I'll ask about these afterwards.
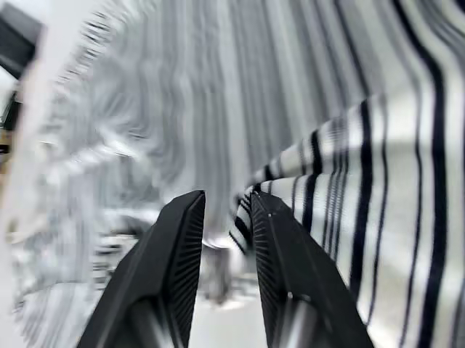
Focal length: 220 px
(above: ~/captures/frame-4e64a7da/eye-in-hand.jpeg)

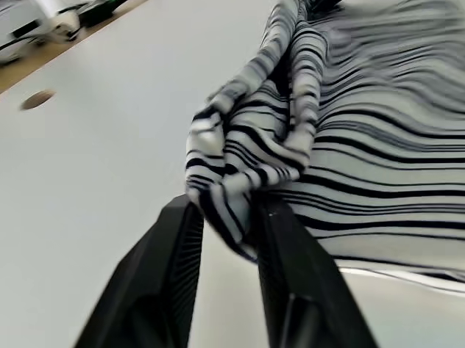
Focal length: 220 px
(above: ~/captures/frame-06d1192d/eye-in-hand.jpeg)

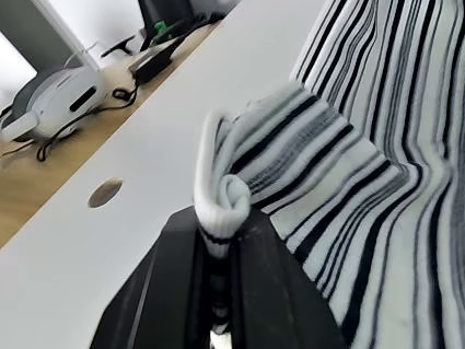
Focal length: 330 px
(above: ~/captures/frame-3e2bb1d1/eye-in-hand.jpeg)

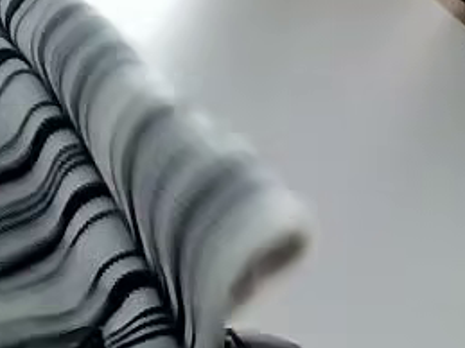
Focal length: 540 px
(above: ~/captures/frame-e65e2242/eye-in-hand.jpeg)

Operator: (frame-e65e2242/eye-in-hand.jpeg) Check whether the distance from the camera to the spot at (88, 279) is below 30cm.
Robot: yes
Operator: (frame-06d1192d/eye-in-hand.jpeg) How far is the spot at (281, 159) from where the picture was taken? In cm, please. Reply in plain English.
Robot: That's 9.3cm.
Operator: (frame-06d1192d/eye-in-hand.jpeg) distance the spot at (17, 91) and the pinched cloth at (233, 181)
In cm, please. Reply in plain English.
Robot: approx 44.7cm
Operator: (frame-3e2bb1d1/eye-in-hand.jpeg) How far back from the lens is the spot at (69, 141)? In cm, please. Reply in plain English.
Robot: About 64.5cm from the camera.
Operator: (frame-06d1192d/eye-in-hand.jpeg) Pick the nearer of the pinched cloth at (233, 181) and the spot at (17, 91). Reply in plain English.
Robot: It looks like the pinched cloth at (233, 181) is nearer.
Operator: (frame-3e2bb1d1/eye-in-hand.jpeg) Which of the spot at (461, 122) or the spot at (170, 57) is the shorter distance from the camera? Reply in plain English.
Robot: The closer one is the spot at (461, 122).
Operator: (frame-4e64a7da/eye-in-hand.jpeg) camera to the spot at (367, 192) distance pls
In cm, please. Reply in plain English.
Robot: It's roughly 8.4cm from the lens.
